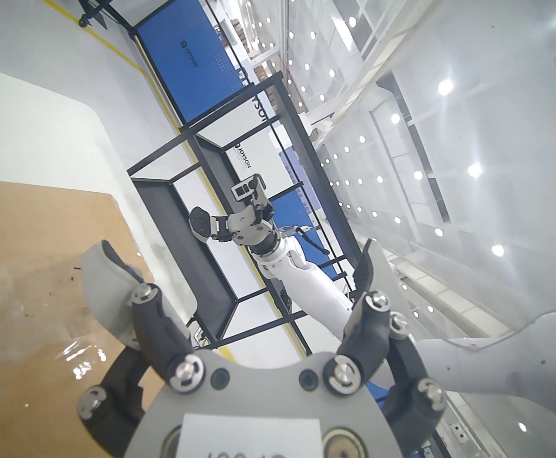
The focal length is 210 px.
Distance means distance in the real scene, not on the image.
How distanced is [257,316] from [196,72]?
327.9 centimetres

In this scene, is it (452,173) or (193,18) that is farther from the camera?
(452,173)

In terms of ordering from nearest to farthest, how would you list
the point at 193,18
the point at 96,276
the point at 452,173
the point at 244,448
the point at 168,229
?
the point at 244,448
the point at 96,276
the point at 168,229
the point at 193,18
the point at 452,173

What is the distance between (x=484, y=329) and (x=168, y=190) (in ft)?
19.53

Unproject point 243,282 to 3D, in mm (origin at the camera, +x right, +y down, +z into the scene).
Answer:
(-283, 653, 2715)

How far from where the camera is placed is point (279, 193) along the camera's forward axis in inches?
112.27

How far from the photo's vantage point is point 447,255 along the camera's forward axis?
4.80m

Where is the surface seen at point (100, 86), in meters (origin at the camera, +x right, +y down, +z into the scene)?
(-1.388, -1.226, 1.626)

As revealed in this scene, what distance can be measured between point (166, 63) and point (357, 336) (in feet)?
12.31

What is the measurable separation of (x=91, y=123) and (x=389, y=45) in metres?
5.03

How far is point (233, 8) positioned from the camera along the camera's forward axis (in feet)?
9.73

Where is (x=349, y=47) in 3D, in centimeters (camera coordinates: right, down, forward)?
(163.0, -362.0, 385.1)

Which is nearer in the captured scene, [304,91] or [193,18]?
[193,18]

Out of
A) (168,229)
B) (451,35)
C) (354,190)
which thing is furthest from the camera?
(354,190)

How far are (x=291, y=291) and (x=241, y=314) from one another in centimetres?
199.6

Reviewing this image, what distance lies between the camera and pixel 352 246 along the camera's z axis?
28.58 inches

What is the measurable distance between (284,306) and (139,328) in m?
0.78

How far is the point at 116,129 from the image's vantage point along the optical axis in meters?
1.63

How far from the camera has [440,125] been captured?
372.8cm

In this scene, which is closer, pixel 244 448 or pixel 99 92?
pixel 244 448

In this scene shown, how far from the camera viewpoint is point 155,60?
2.68m

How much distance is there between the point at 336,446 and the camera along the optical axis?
44 millimetres

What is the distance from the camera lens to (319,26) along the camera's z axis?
12.691 ft
